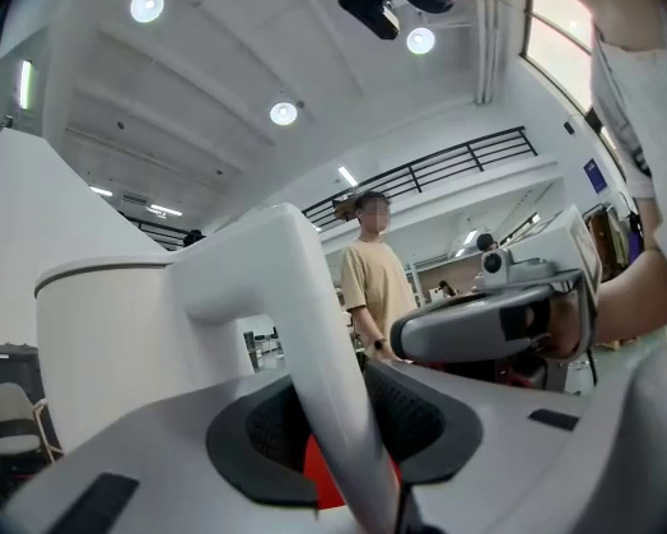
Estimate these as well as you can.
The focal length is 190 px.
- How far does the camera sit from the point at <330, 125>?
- The point at <330, 125> sits about 3.89 m away.
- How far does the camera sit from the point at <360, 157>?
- The point at <360, 157> sits about 4.21 m away.
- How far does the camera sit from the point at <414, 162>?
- The point at <414, 162> sits about 3.28 m away.
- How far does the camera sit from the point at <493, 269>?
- The point at <493, 269> sits about 0.17 m away.
